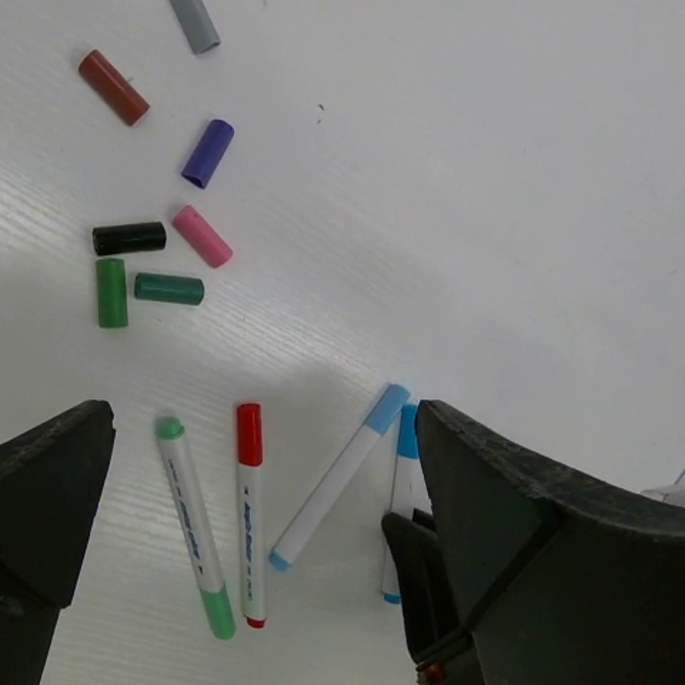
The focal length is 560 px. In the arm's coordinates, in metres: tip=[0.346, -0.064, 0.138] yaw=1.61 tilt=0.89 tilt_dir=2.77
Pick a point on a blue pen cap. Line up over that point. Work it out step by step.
Blue pen cap: at (210, 150)
Going straight down, the gripper lands at: (156, 363)
Error right in the image ≈ 0.025 m
Error up in the image ≈ 0.097 m
Image right, in the arm's axes = (cos(yaw), sin(yaw)) = (cos(1.61), sin(1.61)) = (-0.039, 0.999)
Image up, in the arm's axes = (-sin(yaw), cos(yaw)) = (-0.999, -0.039)
Move = error right · image right + error up · image up = 0.025 · (-0.039, 0.999) + 0.097 · (-0.999, -0.039) = (-0.098, 0.021) m
New position = tip + move = (0.346, -0.064) + (-0.098, 0.021) = (0.248, -0.043) m
Length of the move = √((-0.098)² + 0.021²) = 0.100 m
Lined up before moving (within 0.02 m)? 0.100 ≥ 0.02, so no
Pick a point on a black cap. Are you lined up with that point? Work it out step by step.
Black cap: at (133, 236)
Going straight down, the gripper lands at: (156, 363)
Error right in the image ≈ -0.011 m
Error up in the image ≈ 0.057 m
Image right, in the arm's axes = (cos(yaw), sin(yaw)) = (cos(1.61), sin(1.61)) = (-0.039, 0.999)
Image up, in the arm's axes = (-sin(yaw), cos(yaw)) = (-0.999, -0.039)
Move = error right · image right + error up · image up = -0.011 · (-0.039, 0.999) + 0.057 · (-0.999, -0.039) = (-0.057, -0.013) m
New position = tip + move = (0.346, -0.064) + (-0.057, -0.013) = (0.289, -0.077) m
Length of the move = √((-0.057)² + (-0.013)²) = 0.058 m
Lined up (within 0.02 m)? 0.058 ≥ 0.02, so no
